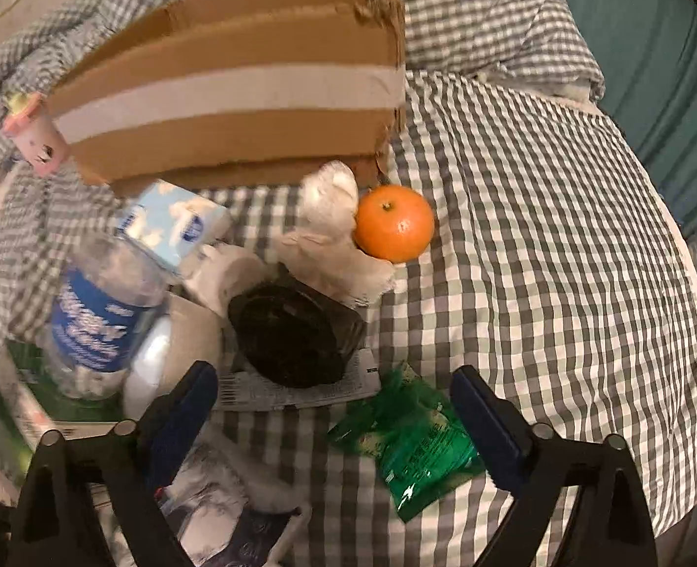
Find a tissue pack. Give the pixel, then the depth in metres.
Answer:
(172, 225), 0.154 metres

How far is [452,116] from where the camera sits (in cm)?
24.7

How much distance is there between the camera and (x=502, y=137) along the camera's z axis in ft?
0.76

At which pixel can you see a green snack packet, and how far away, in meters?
(413, 437), 0.132 meters

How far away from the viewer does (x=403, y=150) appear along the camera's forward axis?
0.22m

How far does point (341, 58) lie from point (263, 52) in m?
0.04

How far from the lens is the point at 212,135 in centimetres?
16.4

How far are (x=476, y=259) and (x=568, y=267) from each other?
77 mm

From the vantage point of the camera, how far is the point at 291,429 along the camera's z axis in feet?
0.52

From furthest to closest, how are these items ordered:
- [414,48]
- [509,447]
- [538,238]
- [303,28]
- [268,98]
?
[414,48] → [538,238] → [268,98] → [303,28] → [509,447]

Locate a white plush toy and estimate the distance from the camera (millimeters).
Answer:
[335,230], 183 millimeters

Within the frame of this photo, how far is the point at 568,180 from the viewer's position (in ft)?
0.67

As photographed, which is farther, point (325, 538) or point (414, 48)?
point (414, 48)

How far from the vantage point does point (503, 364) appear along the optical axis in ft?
0.56

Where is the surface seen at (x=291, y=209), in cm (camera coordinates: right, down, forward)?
(-4.2, -5.4, 21.4)

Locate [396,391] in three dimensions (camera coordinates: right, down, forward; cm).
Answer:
(2.6, 5.8, 15.3)

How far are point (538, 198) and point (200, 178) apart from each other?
0.27 metres

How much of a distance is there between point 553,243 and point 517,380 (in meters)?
0.10

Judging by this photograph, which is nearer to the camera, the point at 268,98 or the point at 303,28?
the point at 303,28

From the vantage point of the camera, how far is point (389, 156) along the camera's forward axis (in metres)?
0.22

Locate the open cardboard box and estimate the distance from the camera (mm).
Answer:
[236,92], 137 mm
